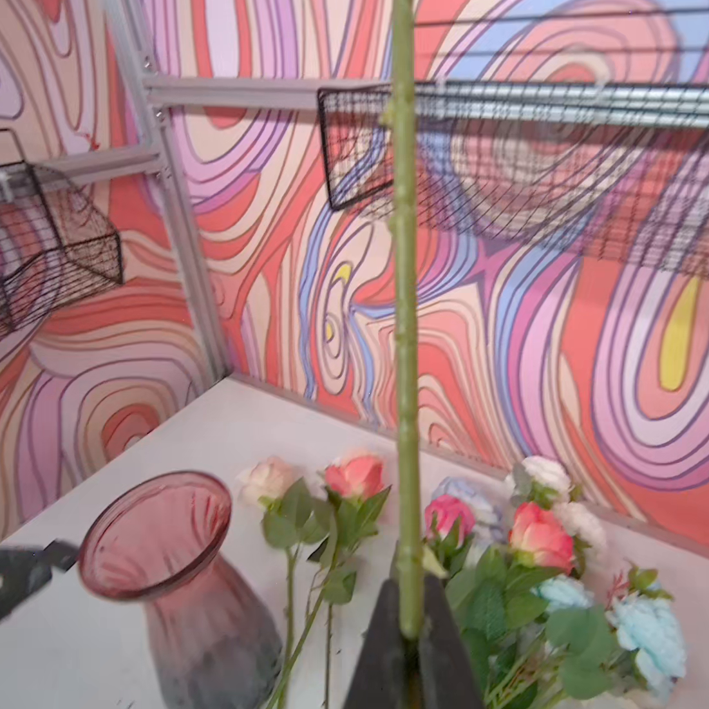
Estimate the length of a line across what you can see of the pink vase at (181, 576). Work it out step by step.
True size ≈ 21.9 cm
Edge pixels: (126, 493), (264, 701)
Apparent size = √((264 − 126)² + (701 − 493)²) = 250 px
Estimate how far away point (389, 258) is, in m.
0.603
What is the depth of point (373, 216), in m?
0.582
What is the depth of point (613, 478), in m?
0.578
